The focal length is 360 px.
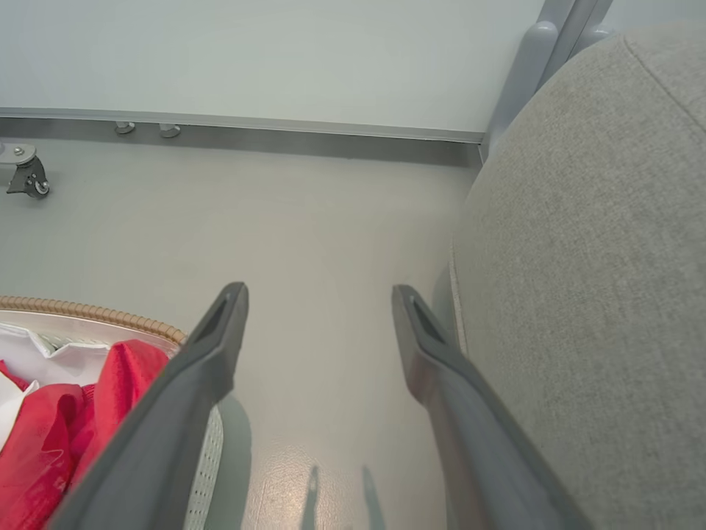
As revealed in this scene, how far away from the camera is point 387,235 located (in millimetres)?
548

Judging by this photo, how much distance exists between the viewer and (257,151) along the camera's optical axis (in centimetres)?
64.4

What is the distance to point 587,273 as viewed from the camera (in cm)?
19.0

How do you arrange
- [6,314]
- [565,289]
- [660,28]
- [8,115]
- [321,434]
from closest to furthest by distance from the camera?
[565,289]
[660,28]
[6,314]
[321,434]
[8,115]

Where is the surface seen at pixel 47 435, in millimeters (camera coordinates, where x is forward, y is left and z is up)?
(233, 223, -126)

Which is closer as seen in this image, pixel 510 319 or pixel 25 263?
pixel 510 319

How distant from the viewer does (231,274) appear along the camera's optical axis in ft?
1.586

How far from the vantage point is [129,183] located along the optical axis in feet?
1.888

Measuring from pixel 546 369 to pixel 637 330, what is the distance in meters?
0.053

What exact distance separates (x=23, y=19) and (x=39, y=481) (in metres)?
0.612

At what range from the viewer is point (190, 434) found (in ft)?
0.212

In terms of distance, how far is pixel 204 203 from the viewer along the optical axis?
1.833ft

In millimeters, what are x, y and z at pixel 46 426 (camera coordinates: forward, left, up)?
(238, 228, -122)

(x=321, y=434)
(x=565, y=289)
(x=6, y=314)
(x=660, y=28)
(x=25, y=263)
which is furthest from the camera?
(x=25, y=263)

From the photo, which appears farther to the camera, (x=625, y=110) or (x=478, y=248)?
(x=478, y=248)

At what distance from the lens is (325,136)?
68.3 cm

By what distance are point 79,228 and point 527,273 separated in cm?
60.2

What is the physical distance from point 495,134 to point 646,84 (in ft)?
1.245

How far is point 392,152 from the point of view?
2.183 ft

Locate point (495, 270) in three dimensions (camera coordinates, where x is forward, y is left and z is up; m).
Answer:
(0.277, -0.102, -0.004)

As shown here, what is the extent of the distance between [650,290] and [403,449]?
0.957 feet

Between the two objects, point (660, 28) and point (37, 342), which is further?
point (37, 342)

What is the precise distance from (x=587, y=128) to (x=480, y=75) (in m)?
0.353
